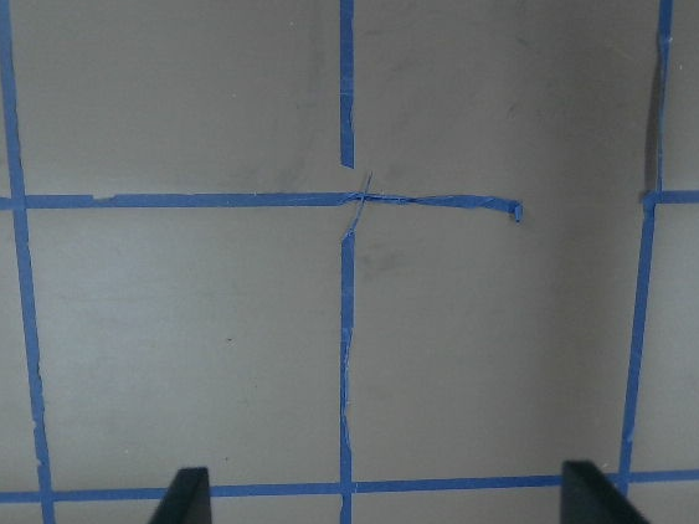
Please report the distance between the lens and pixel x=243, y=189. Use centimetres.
43.2

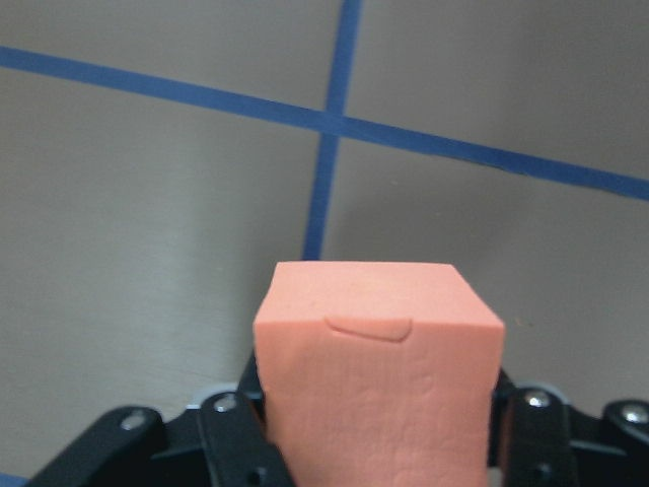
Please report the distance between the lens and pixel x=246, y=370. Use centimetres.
12.8

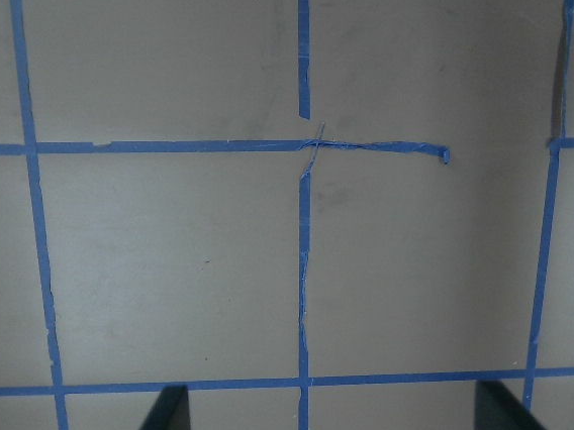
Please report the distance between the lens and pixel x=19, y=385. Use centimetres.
46.5

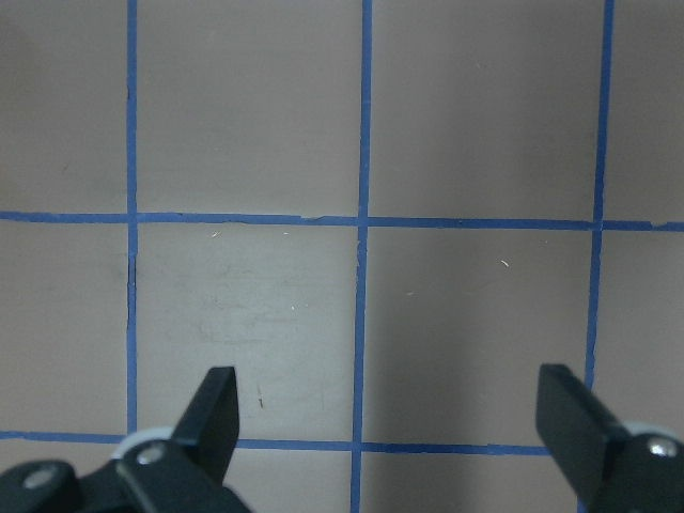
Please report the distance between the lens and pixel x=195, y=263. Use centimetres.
51.4

